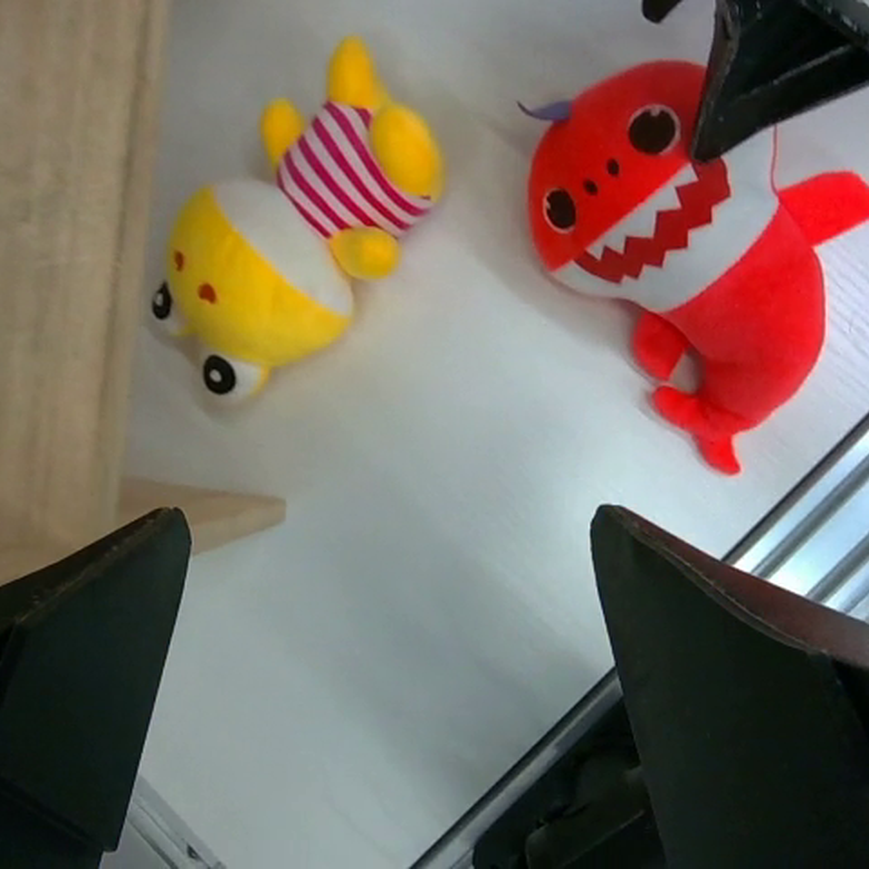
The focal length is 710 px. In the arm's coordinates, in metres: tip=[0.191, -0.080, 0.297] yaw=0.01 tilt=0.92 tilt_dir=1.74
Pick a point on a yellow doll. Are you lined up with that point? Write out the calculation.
Yellow doll: at (267, 254)
Where the gripper would land if lowered straight down: (486, 481)
Error right in the image ≈ -0.106 m
Error up in the image ≈ 0.121 m
Image right, in the arm's axes = (cos(yaw), sin(yaw)) = (cos(0.01), sin(0.01)) = (1.000, 0.010)
Image up, in the arm's axes = (-sin(yaw), cos(yaw)) = (-0.010, 1.000)
Move = error right × image right + error up × image up = -0.106 × (1.000, 0.010) + 0.121 × (-0.010, 1.000) = (-0.107, 0.120) m
New position = tip + move = (0.191, -0.080) + (-0.107, 0.120) = (0.084, 0.040) m
Distance to move = √((-0.107)² + 0.120²) = 0.161 m
Lined up (within 0.02 m)? 0.161 ≥ 0.02, so no
